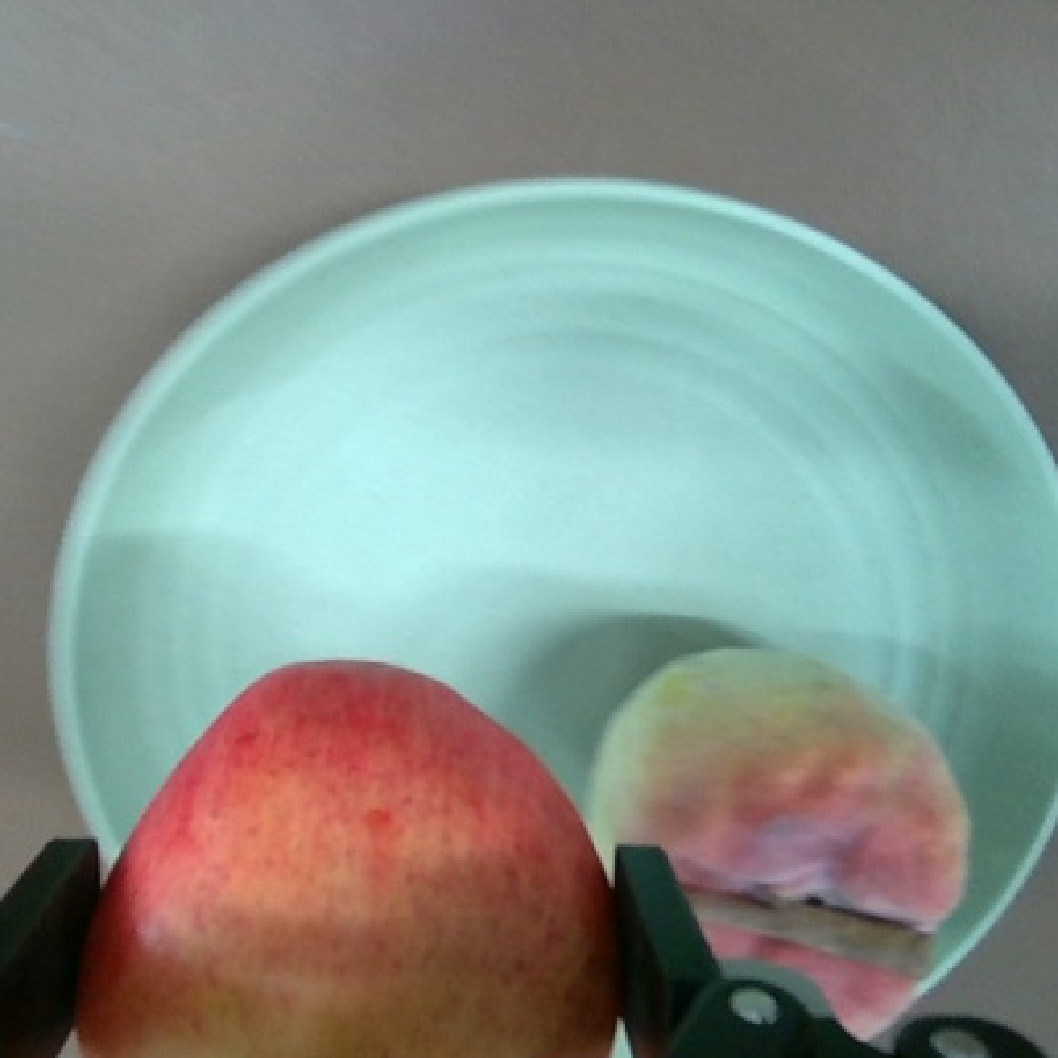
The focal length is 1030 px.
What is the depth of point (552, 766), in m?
0.253
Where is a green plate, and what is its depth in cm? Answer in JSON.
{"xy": [526, 444], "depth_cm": 23.1}
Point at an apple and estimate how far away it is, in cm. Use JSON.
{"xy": [352, 940], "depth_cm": 11.8}
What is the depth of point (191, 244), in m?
0.227
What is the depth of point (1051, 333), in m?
0.221
